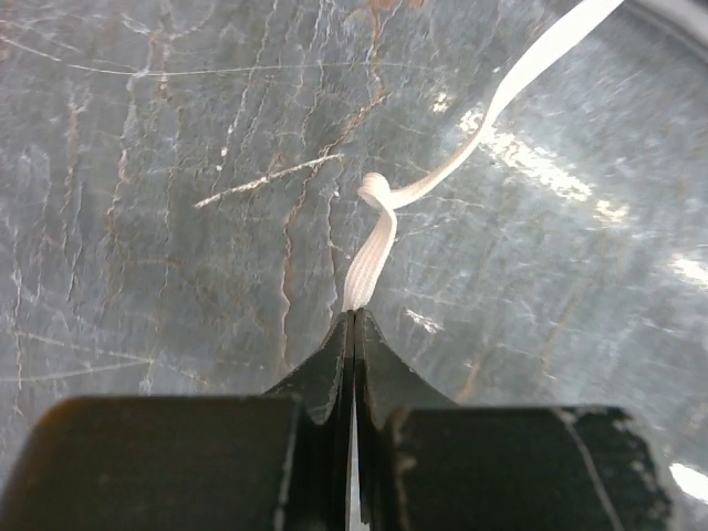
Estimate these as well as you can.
I want to know how far pixel x=626, y=90 is from the camera. Roughly is fine. The depth is 19 centimetres.
What's the range from the camera to pixel x=501, y=128? Roughly is fine. That's 19 centimetres.
Would pixel x=514, y=382 be farther from the viewpoint than pixel x=313, y=74? Answer yes or no. yes
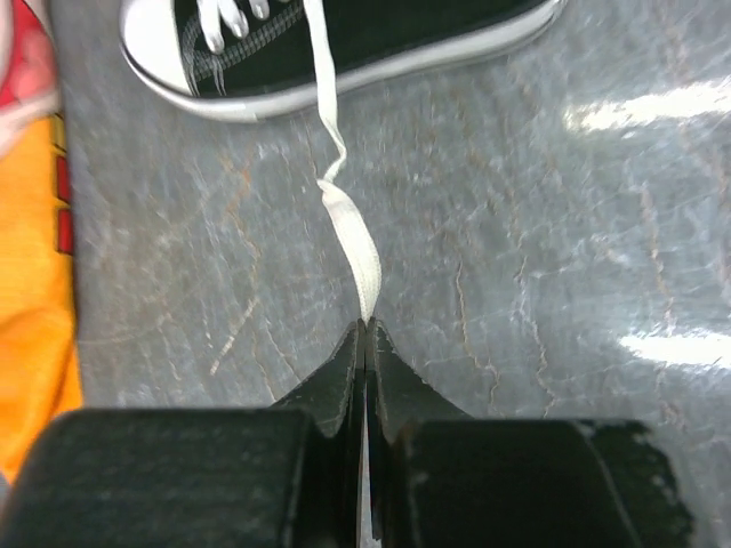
I want to know how far pixel x=73, y=360 is from the camera. Roughly is fine. The depth is 36 centimetres.
What's the range from the camera to pixel x=209, y=160? Roughly is fine. That's 30 centimetres.
Would pixel x=322, y=360 be farther from the viewpoint than pixel x=79, y=138? Answer yes or no. no
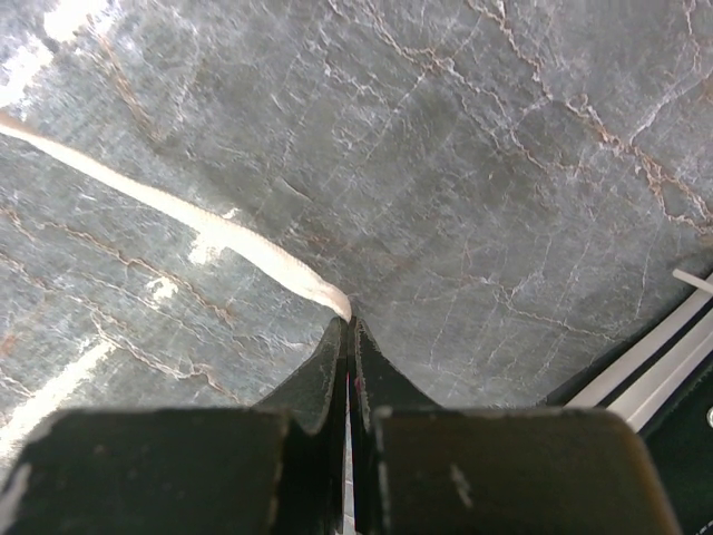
I want to know how far pixel x=461, y=29 is from the camera. Roughly is fine. The depth is 12 centimetres.
What's the range from the camera to pixel x=614, y=166? Roughly is fine. That's 14 centimetres.
Would pixel x=33, y=122 be farther from the viewpoint than pixel x=505, y=234? Answer yes or no. no
